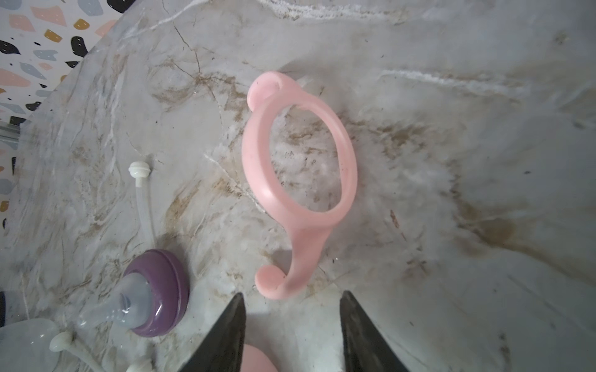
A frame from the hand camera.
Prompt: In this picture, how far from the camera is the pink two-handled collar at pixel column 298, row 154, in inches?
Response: about 5.9in

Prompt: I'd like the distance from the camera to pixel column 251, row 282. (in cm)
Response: about 15.4cm

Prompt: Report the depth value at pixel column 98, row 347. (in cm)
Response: about 23.3cm

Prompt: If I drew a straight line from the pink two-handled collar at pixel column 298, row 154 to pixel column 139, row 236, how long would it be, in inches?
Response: about 7.9in

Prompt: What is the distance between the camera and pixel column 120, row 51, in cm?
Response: about 31.9cm

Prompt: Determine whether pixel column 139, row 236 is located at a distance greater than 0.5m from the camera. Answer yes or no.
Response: no

